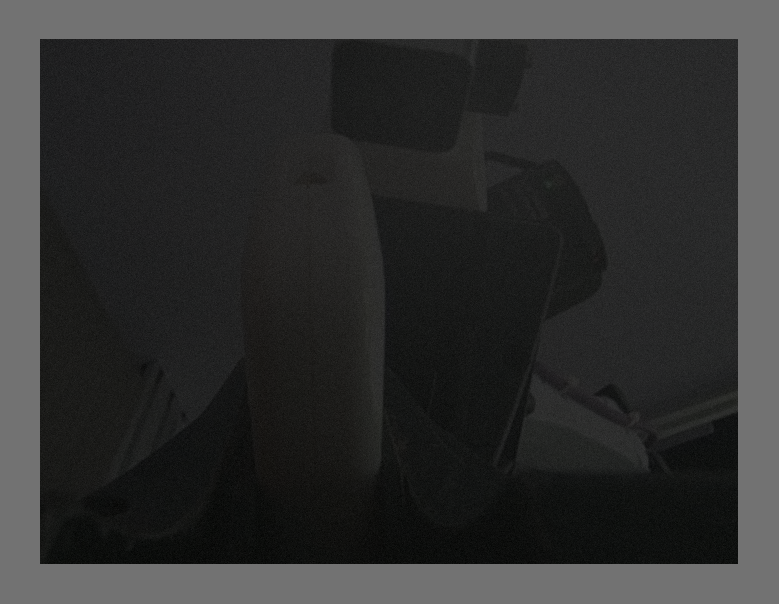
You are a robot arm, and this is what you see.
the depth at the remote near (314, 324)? 77 millimeters.
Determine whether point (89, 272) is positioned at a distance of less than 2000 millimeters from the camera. Yes.
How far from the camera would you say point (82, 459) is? 514 millimeters.
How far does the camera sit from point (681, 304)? 816 millimeters.
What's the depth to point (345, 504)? 83 millimeters.
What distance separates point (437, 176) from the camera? 225 millimeters.
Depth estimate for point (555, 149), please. 724 millimeters.
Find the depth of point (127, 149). 651 millimeters.
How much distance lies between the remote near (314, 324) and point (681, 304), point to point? 817 millimeters.
